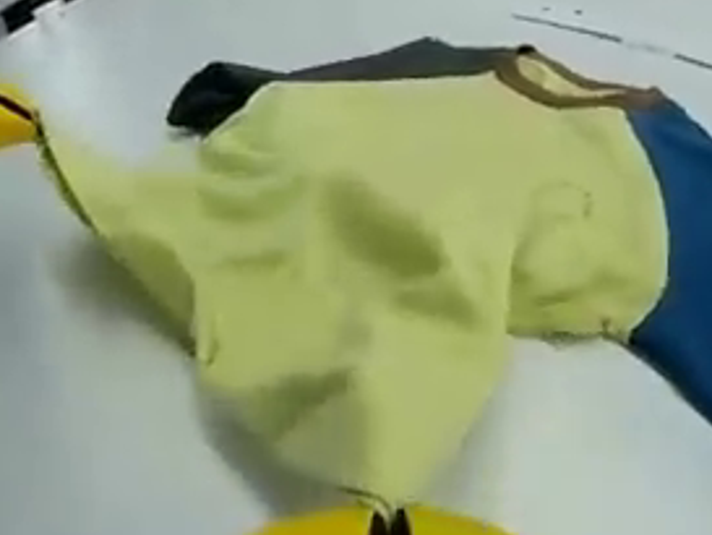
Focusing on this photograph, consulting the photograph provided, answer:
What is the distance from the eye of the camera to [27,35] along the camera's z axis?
1.19m

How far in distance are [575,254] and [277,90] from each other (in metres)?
0.27

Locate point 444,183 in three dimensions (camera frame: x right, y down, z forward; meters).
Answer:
(0.048, -0.046, 0.297)

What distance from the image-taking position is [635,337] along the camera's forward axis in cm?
20.5

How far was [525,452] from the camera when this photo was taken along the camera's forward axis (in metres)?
0.18

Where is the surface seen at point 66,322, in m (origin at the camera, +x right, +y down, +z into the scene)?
(-0.172, 0.033, 0.295)

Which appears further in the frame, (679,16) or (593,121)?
(679,16)

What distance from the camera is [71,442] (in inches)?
9.04

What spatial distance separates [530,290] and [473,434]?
7.0 centimetres

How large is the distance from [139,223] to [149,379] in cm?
7.6

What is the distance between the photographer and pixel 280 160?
0.32m

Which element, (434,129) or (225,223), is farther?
(434,129)

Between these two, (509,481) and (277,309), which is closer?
(509,481)

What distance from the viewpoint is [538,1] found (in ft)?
1.69

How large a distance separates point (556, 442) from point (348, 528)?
114 mm

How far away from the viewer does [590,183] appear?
0.28 metres

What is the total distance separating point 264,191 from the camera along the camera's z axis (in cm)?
28.7

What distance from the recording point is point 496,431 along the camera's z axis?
0.634ft

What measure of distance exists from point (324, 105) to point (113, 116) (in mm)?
264

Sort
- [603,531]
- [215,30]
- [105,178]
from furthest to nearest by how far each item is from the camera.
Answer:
[215,30] → [105,178] → [603,531]

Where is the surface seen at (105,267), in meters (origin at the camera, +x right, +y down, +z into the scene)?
(-0.160, 0.001, 0.326)

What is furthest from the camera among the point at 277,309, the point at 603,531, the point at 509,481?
the point at 277,309

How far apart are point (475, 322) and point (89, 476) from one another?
18.0 cm
